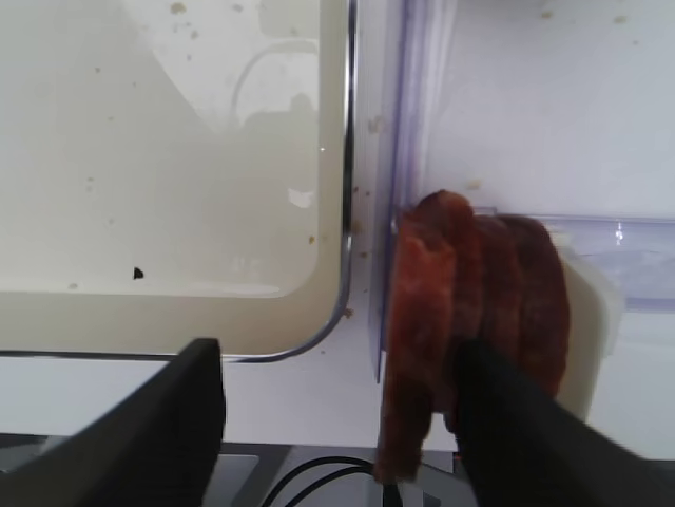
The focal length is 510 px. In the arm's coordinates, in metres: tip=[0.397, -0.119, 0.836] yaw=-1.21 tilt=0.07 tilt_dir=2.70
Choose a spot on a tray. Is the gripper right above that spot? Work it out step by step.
Tray: at (159, 158)
Going straight down, the gripper lands at: (348, 252)
Gap right in the picture: about -0.063 m
Gap up in the picture: about 0.032 m
Picture right, in the arm's axes = (cos(yaw), sin(yaw)) = (cos(-1.21), sin(-1.21)) = (0.353, -0.936)
Picture up, in the arm's axes = (-sin(yaw), cos(yaw)) = (0.936, 0.353)
Move = gap right * picture right + gap up * picture up = -0.063 * (0.353, -0.936) + 0.032 * (0.936, 0.353) = (0.008, 0.070) m
Goal = tip + move = (0.397, -0.119) + (0.008, 0.070) = (0.405, -0.049) m
Length of the move = sqrt(0.008^2 + 0.070^2) = 0.070 m
Lined up (within 0.02 m)? 0.070 >= 0.02, so no
